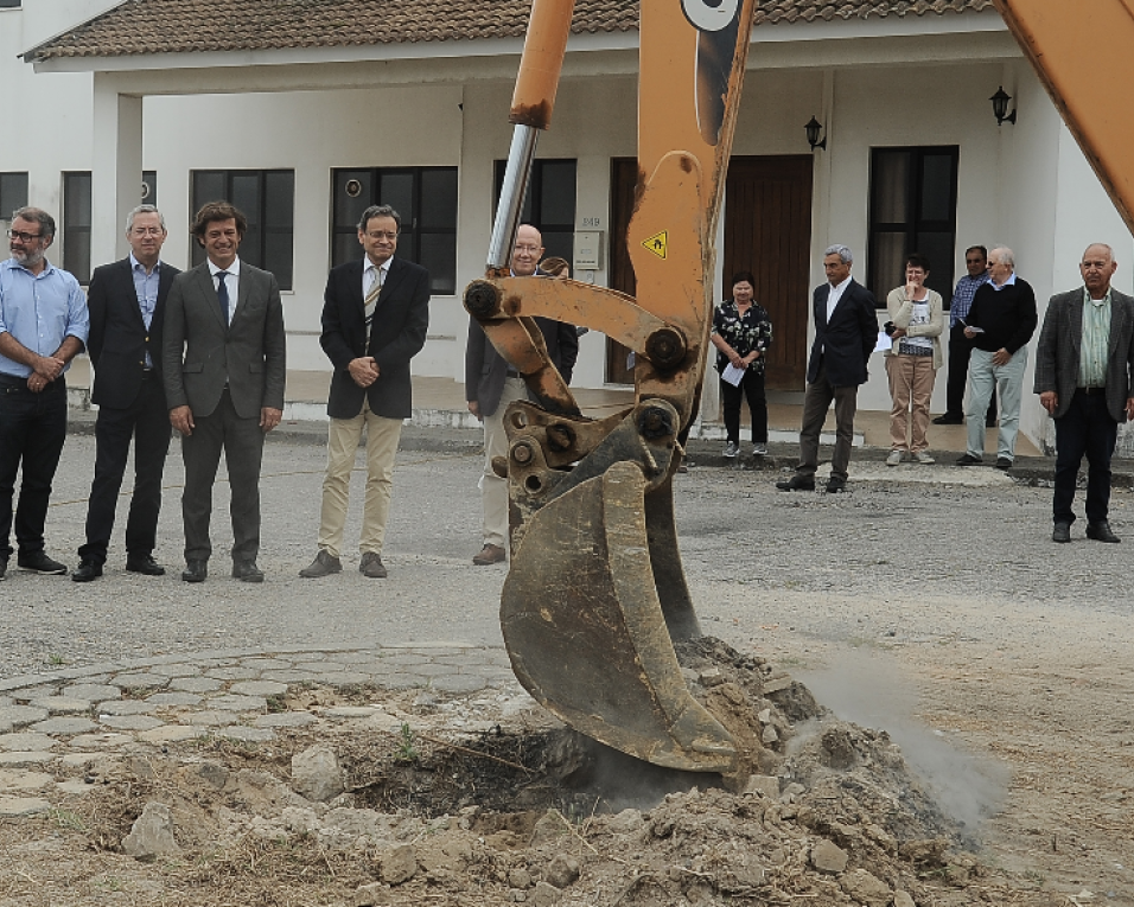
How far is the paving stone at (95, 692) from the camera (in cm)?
611.3
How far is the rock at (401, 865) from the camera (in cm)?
410.9
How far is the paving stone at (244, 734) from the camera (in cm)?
556.8
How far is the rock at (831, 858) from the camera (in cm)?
397.3
